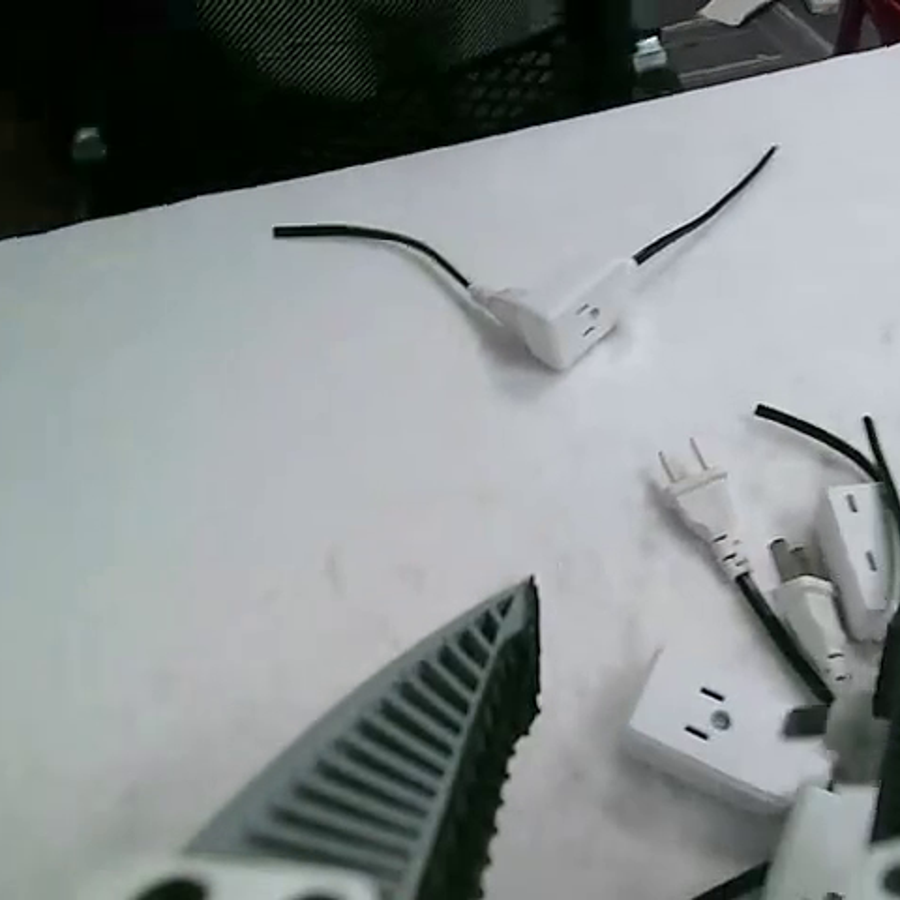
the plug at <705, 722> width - 3.0 cm
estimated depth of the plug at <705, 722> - 21.8 cm
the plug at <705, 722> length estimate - 4.9 cm
